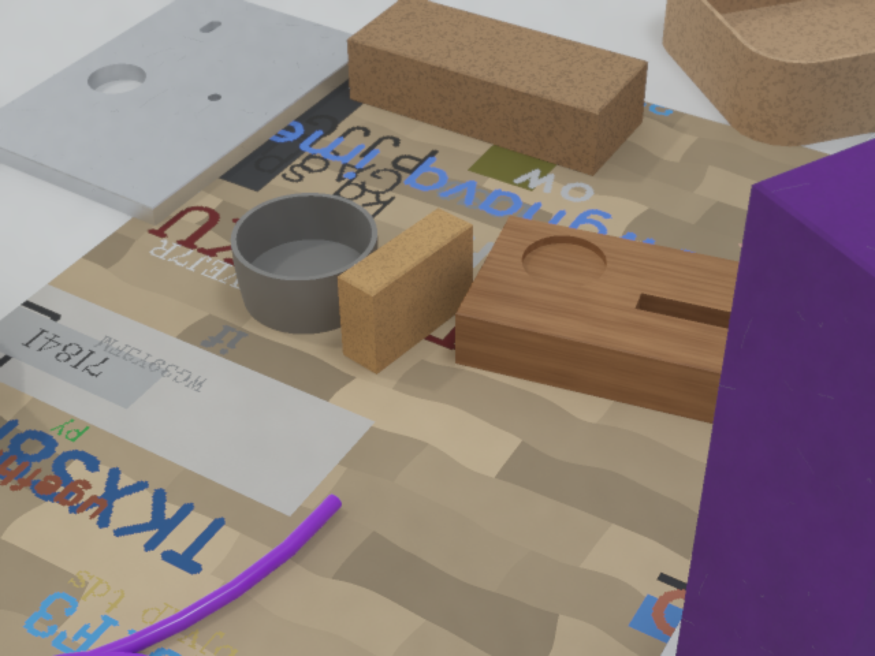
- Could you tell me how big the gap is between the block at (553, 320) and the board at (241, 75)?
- about 127 mm
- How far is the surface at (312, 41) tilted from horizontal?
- about 0 deg
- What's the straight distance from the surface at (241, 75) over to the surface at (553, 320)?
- about 221 mm
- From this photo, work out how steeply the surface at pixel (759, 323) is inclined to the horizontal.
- about 90 deg
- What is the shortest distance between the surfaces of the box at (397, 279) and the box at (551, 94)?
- about 90 mm
